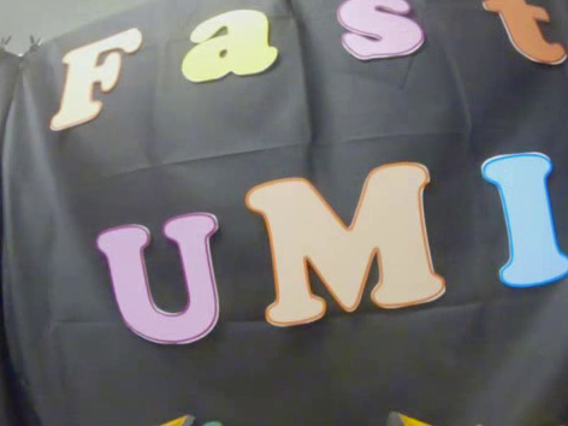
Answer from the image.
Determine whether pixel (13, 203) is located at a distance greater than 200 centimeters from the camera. No
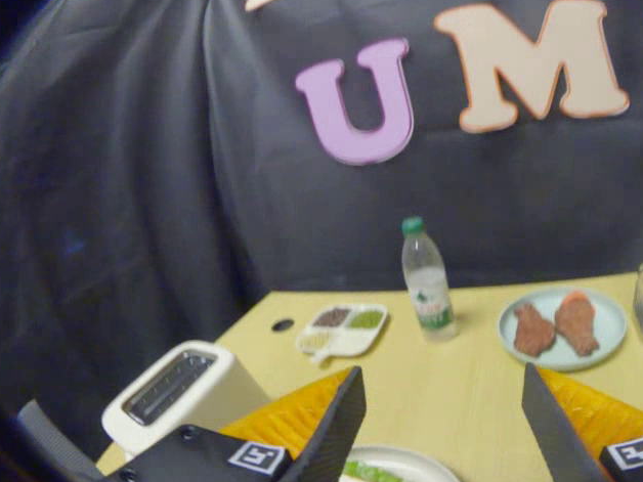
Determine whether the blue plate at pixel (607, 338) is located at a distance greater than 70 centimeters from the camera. No
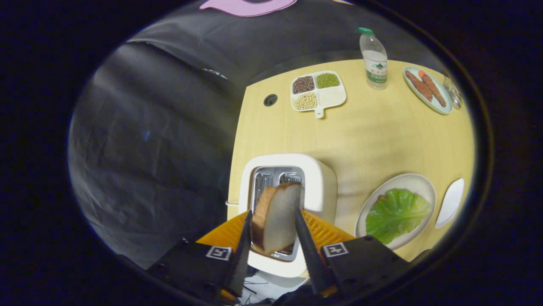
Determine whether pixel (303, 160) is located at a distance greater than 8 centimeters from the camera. Yes
